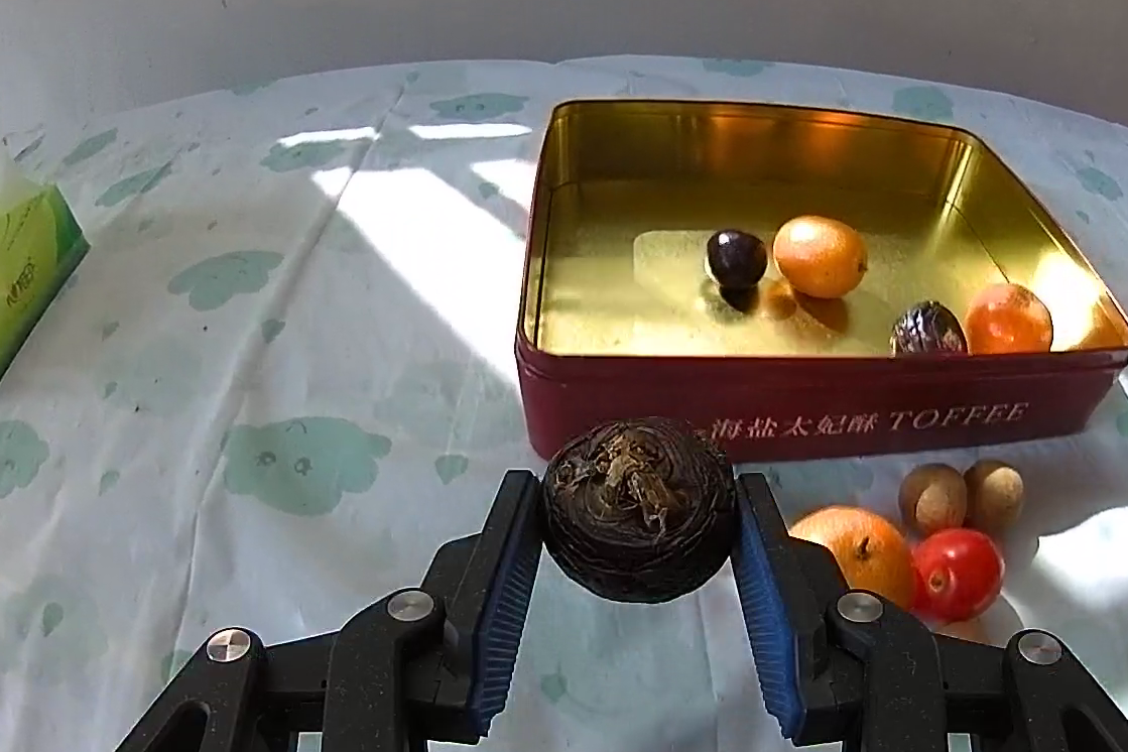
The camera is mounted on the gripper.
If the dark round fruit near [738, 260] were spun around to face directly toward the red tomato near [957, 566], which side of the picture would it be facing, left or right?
right
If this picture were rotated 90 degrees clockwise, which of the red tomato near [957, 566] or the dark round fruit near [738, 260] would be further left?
the red tomato
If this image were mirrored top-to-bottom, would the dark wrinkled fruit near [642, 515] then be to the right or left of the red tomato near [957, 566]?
left
